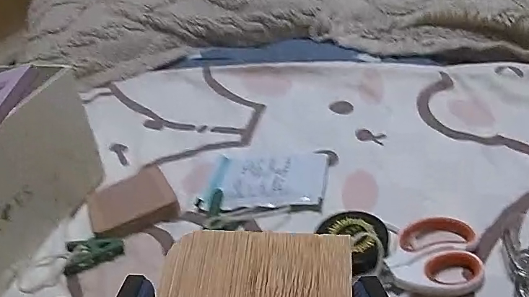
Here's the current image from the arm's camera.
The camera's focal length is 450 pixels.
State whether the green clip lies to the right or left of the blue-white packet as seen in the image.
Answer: left
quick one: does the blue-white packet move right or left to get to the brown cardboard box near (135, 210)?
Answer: left
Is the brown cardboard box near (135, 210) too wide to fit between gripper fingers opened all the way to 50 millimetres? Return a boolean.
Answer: true
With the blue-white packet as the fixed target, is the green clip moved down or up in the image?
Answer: up
